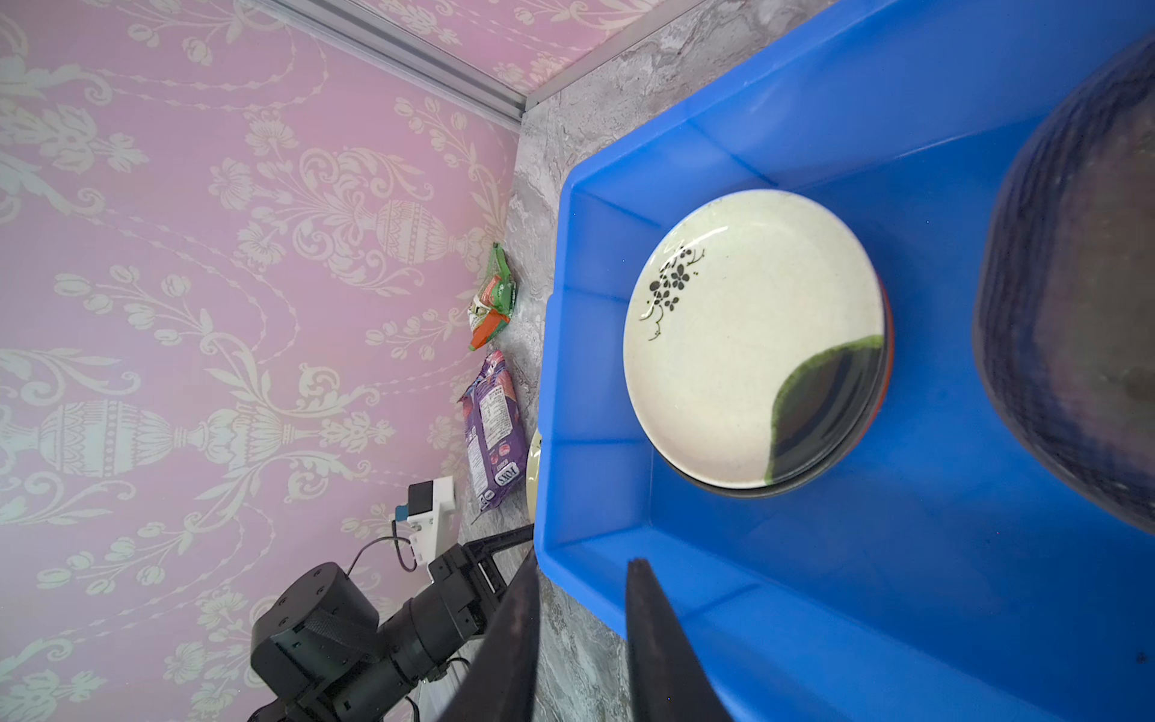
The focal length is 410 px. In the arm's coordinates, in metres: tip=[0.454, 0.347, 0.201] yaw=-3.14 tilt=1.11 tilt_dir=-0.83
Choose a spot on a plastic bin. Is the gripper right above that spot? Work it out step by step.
Plastic bin: at (594, 387)
Where the gripper would land: (869, 519)
Gap right in the picture ≈ -0.134 m
Gap up in the picture ≈ 0.073 m
Picture right, in the arm's axes = (cos(yaw), sin(yaw)) = (cos(-3.14), sin(-3.14)) = (-1.000, -0.002)
Picture up, in the arm's axes = (-sin(yaw), cos(yaw)) = (0.002, -1.000)
Move = gap right × picture right + gap up × picture up = -0.134 × (-1.000, -0.002) + 0.073 × (0.002, -1.000) = (0.134, -0.073) m
New position = tip + move = (0.454, 0.347) + (0.134, -0.073) = (0.588, 0.274) m
Distance to move = √(0.134² + (-0.073)²) = 0.153 m
Lined up (within 0.02 m)? 0.153 ≥ 0.02, so no
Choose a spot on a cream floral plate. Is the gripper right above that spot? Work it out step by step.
Cream floral plate: at (743, 337)
Where the gripper would land: (869, 519)
Gap right in the picture ≈ -0.041 m
Gap up in the picture ≈ 0.091 m
Picture right, in the arm's axes = (cos(yaw), sin(yaw)) = (cos(-3.14), sin(-3.14)) = (-1.000, -0.002)
Picture up, in the arm's axes = (-sin(yaw), cos(yaw)) = (0.002, -1.000)
Move = gap right × picture right + gap up × picture up = -0.041 × (-1.000, -0.002) + 0.091 × (0.002, -1.000) = (0.041, -0.091) m
New position = tip + move = (0.454, 0.347) + (0.041, -0.091) = (0.495, 0.256) m
Distance to move = √(0.041² + (-0.091)²) = 0.100 m
Lined up (within 0.02 m)? 0.100 ≥ 0.02, so no
